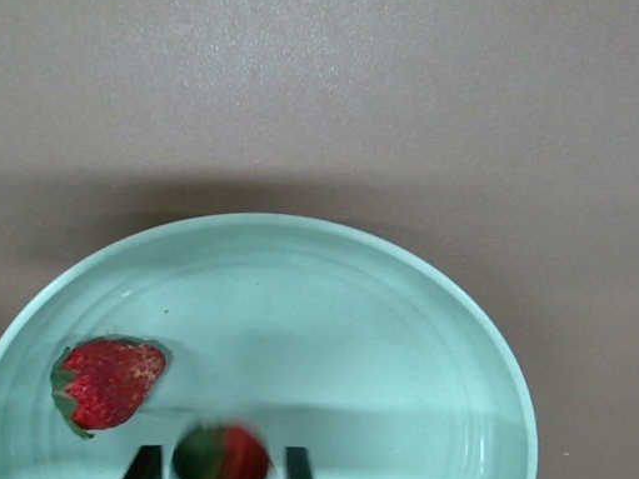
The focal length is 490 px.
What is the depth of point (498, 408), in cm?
16.7
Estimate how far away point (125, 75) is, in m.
0.15
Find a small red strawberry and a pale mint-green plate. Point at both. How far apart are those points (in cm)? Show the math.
Small red strawberry: pixel (103, 378), depth ≈ 15.2 cm
Pale mint-green plate: pixel (305, 329), depth ≈ 17.3 cm
Difference across the image ≈ 6.7 cm
Depth difference = 17.3 - 15.2 = 2.1 cm
Distance = √(difference across the image² + depth difference²) = √(6.7² + 2.1²) = 7.0 cm
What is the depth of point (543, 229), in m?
0.17
